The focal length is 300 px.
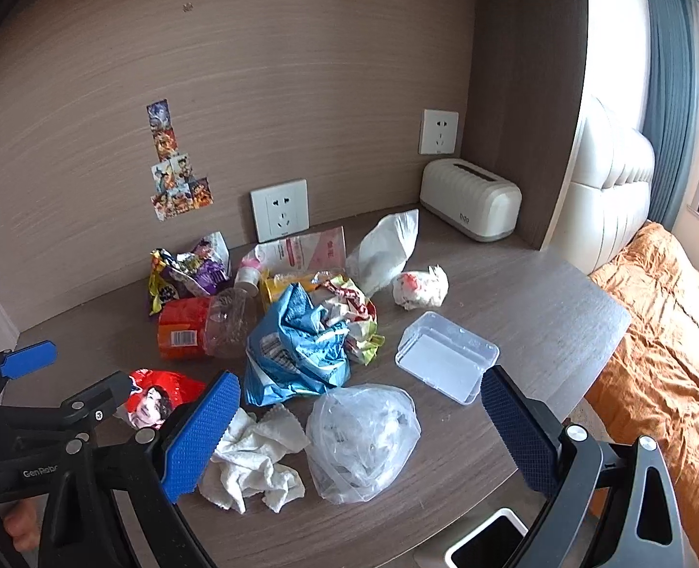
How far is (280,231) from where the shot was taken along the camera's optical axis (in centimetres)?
44.8

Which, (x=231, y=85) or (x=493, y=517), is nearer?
(x=231, y=85)

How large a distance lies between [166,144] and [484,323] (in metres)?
0.449

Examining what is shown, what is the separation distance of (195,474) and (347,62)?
1.515 feet

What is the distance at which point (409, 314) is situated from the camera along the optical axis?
328 millimetres

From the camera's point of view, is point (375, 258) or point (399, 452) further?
point (375, 258)

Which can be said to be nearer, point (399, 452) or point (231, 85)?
point (399, 452)

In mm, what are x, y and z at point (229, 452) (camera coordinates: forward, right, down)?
(178, -88, 121)

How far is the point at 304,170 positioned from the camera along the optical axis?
0.417 m

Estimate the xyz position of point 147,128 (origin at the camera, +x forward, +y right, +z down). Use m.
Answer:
(0.270, -0.254, -0.195)

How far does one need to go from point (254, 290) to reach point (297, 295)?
131 mm

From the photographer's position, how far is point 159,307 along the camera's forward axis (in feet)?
1.046

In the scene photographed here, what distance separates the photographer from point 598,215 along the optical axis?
0.592m

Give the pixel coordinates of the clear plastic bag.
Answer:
(363, 440)

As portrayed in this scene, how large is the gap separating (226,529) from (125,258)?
379 mm

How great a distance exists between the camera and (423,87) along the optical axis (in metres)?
0.410

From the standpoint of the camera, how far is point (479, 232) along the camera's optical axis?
1.424ft

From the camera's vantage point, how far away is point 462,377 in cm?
26.1
